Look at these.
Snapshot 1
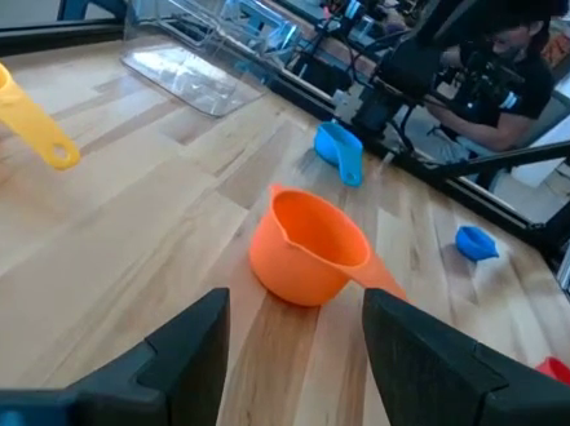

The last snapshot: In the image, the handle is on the left.
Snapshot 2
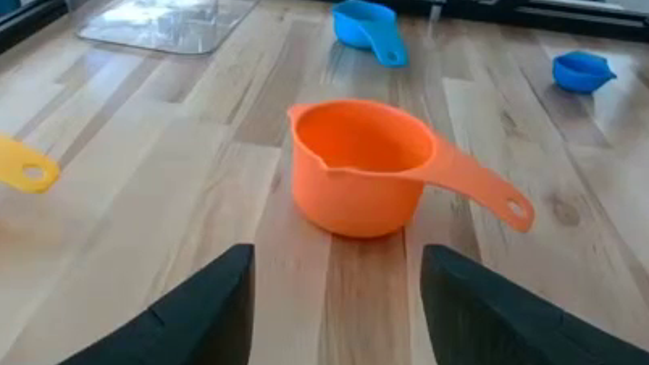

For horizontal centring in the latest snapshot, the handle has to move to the left.
